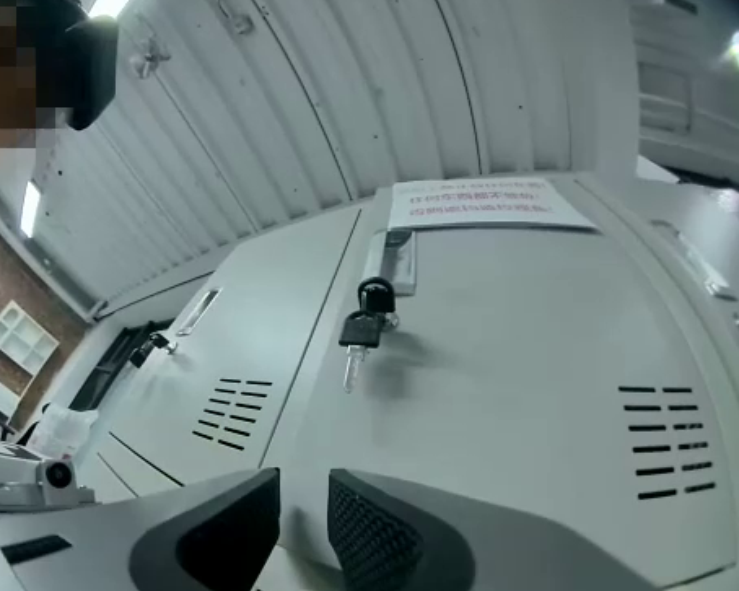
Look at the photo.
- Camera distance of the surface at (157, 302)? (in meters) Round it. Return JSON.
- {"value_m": 1.9}
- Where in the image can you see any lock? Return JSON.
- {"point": [365, 334]}
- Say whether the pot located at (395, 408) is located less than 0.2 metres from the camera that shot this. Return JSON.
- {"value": null}
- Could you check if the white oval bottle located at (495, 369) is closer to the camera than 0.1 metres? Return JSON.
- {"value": null}
